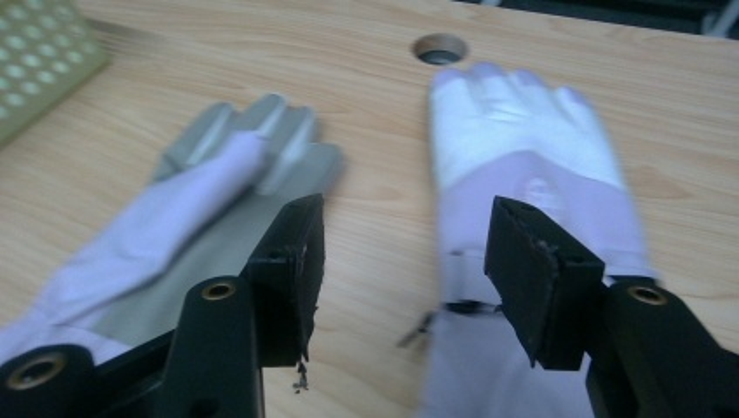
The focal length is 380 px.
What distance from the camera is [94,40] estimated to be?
0.34 metres

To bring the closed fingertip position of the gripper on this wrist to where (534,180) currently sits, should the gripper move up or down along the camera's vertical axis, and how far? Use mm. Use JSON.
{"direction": "up", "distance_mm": 21}

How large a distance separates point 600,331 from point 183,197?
0.19 m

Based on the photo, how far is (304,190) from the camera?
227mm

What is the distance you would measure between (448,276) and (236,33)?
0.33m

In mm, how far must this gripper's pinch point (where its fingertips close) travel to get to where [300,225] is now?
38

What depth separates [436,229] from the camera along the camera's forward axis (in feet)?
0.75

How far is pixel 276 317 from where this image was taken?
73mm

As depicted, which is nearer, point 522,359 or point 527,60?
point 522,359

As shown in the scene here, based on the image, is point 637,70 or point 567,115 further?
point 637,70

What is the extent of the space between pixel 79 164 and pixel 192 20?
0.664 ft

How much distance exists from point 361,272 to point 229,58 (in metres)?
0.25

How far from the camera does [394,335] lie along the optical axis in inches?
7.67

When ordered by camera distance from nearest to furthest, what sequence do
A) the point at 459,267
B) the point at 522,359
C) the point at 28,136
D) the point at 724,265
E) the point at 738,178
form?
the point at 522,359, the point at 459,267, the point at 724,265, the point at 738,178, the point at 28,136

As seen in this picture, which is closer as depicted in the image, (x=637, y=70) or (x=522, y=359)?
(x=522, y=359)

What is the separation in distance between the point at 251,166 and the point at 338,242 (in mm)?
67

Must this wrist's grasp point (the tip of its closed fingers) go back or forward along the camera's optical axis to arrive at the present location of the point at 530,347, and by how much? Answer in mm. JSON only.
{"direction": "back", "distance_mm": 34}

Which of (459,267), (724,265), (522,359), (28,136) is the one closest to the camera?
(522,359)

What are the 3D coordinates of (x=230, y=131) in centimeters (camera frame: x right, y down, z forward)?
(-9.5, -5.3, 25.9)

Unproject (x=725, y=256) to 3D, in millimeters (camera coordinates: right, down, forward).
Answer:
(197, 27, 208)

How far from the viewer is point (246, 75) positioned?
33.2 centimetres

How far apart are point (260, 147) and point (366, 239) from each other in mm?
81

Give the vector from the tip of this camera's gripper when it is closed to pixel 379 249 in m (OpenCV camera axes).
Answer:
(-0.003, 0.018, 0.111)

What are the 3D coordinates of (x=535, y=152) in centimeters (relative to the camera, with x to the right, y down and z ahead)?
(9.3, -3.1, 21.0)

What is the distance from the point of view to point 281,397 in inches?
7.14

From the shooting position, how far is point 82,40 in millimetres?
328

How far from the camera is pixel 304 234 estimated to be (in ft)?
0.26
